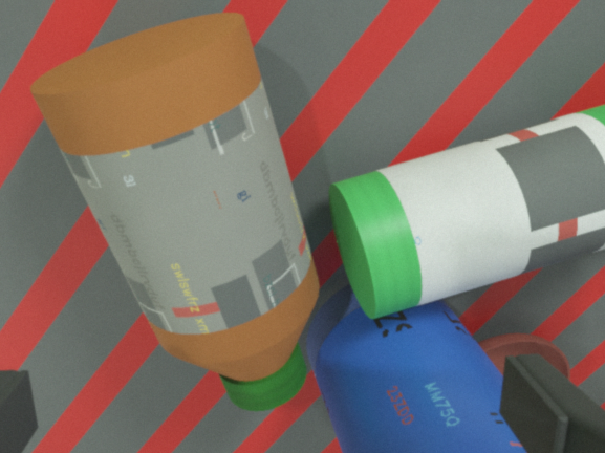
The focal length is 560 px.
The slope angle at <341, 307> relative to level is 90°.
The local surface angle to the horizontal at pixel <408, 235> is 34°.
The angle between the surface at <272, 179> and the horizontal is 52°.
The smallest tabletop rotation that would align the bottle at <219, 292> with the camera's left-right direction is 76°.
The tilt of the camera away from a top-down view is 31°.
